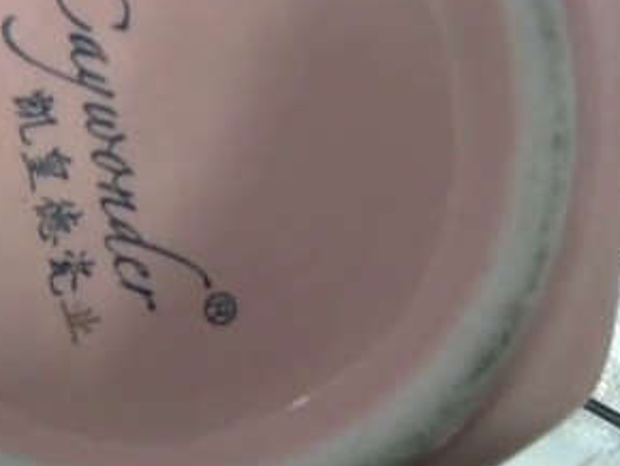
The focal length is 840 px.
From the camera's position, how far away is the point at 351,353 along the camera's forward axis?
0.07m

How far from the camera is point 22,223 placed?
7.0cm

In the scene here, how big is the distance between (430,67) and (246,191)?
0.74 inches

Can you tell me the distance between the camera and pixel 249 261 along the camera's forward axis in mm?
72

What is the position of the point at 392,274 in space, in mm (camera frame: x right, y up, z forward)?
(7, -4, 73)

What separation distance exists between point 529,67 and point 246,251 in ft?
0.09

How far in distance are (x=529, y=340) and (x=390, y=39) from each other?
1.12 inches

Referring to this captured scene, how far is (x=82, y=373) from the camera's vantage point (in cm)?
6.9

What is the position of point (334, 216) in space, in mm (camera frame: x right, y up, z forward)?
(2, 1, 73)

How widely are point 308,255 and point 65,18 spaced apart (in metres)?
0.03

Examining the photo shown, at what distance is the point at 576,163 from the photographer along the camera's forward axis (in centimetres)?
7.5

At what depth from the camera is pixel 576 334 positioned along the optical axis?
0.255 ft

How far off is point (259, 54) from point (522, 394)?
0.123 feet

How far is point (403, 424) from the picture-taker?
6.9 centimetres

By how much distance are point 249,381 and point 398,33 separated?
3.2cm

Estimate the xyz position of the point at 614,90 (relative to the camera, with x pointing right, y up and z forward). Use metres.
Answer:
(0.027, 0.012, 0.078)

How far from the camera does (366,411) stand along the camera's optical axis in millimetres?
69

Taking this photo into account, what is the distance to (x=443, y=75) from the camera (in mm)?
73
